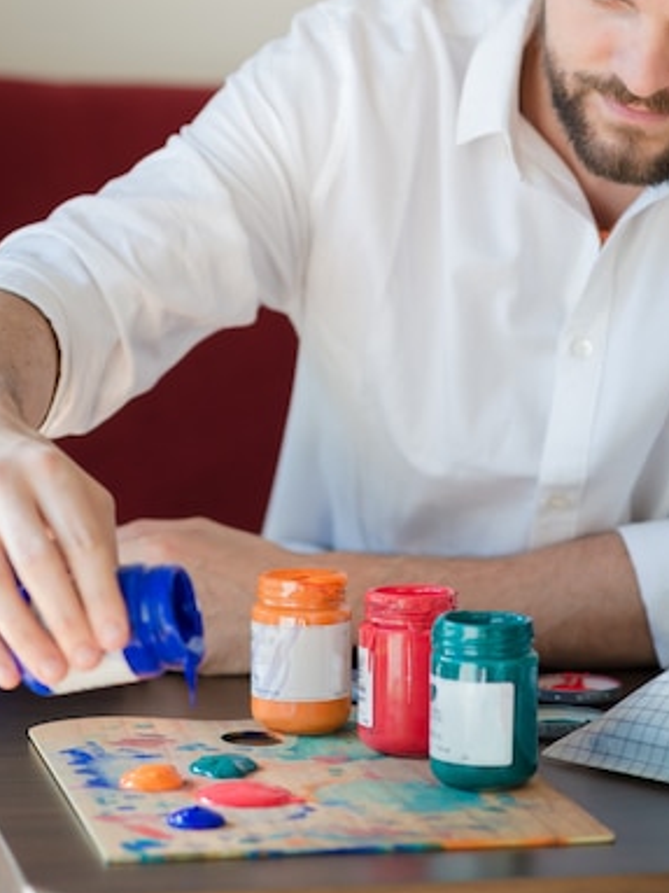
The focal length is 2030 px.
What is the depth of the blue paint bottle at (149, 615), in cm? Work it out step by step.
Endpoints: (23, 670), (200, 669)
Actual span ≈ 8.8 cm
Span in pixels = √((200 - 23)² + (670 - 669)²) = 177 px
Depth = focal length × actual span / span in pixels = 2030 × 8.8 / 177 = 100.9 cm
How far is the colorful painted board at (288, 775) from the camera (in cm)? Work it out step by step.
Endpoints: (67, 804), (579, 804)
Actual span ≈ 26.0 cm
Span in pixels = 579 - 67 = 512 px
Depth = focal length × actual span / span in pixels = 2030 × 26.0 / 512 = 103.1 cm
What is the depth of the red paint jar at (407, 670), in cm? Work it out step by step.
Endpoints: (413, 584), (382, 754)
Actual span ≈ 9.6 cm
Span in pixels = √((413 - 382)² + (754 - 584)²) = 173 px
Depth = focal length × actual span / span in pixels = 2030 × 9.6 / 173 = 112.6 cm
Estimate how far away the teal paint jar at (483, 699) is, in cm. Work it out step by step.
Endpoints: (483, 611), (482, 790)
Actual span ≈ 9.2 cm
Span in pixels = √((483 - 482)² + (790 - 611)²) = 179 px
Depth = focal length × actual span / span in pixels = 2030 × 9.2 / 179 = 104.3 cm
